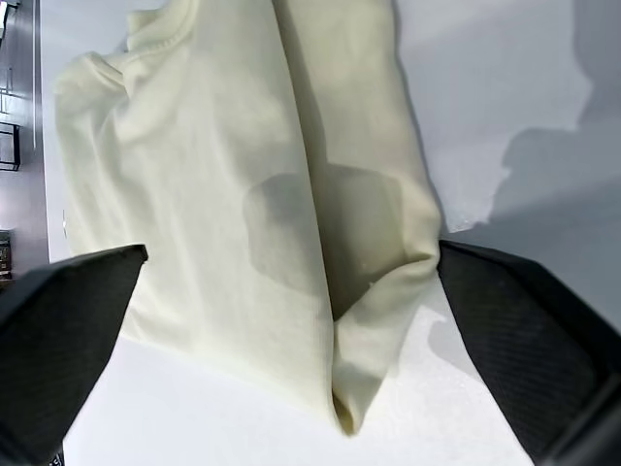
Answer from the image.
Assess if the spot at pixel (555, 199) is at a larger distance from the camera than the spot at pixel (222, 449). Reply YES or NO. Answer: NO.
Report the depth value at the spot at pixel (570, 160). (Unit: inches) Reply in plain English. Answer: Roughly 3 inches from the viewpoint.
Give me the range from the camera to the spot at pixel (355, 317). (Unit: inches) Reply in plain English. Answer: Roughly 4 inches from the viewpoint.
How far back from the lens is the spot at pixel (361, 47) (inches)? Reply in plain English. Answer: Approximately 4 inches.
Need depth of the spot at pixel (219, 226) from the camera. (Unit: inches) Reply in plain English. Answer: That's 5 inches.
